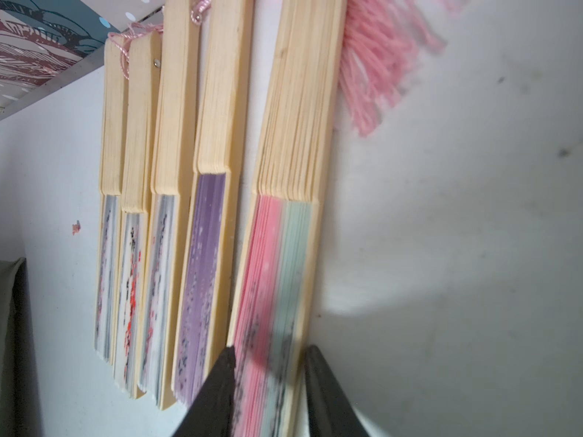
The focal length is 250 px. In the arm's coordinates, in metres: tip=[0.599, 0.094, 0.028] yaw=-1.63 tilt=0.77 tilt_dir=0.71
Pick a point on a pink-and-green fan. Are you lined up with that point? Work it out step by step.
Pink-and-green fan: at (282, 267)
Going straight down, the gripper lands at: (276, 356)
Gap right in the image ≈ 0.004 m
Gap up in the image ≈ 0.033 m
Image right, in the arm's axes = (cos(yaw), sin(yaw)) = (cos(-1.63), sin(-1.63)) = (-0.059, -0.998)
Image up, in the arm's axes = (-sin(yaw), cos(yaw)) = (0.998, -0.059)
Move = gap right * image right + gap up * image up = 0.004 * (-0.059, -0.998) + 0.033 * (0.998, -0.059) = (0.033, -0.006) m
New position = tip + move = (0.599, 0.094) + (0.033, -0.006) = (0.632, 0.088) m
Distance to move = sqrt(0.033^2 + (-0.006)^2) = 0.034 m
Lined up (within 0.02 m)? 0.034 >= 0.02, so no
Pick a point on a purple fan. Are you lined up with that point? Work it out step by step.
Purple fan: at (200, 267)
Going straight down, the gripper lands at: (276, 356)
Gap right in the image ≈ -0.042 m
Gap up in the image ≈ 0.030 m
Image right, in the arm's axes = (cos(yaw), sin(yaw)) = (cos(-1.63), sin(-1.63)) = (-0.059, -0.998)
Image up, in the arm's axes = (-sin(yaw), cos(yaw)) = (0.998, -0.059)
Move = gap right * image right + gap up * image up = -0.042 * (-0.059, -0.998) + 0.030 * (0.998, -0.059) = (0.032, 0.040) m
New position = tip + move = (0.599, 0.094) + (0.032, 0.040) = (0.631, 0.134) m
Distance to move = sqrt(0.032^2 + 0.040^2) = 0.051 m
Lined up (within 0.02 m)? 0.051 >= 0.02, so no
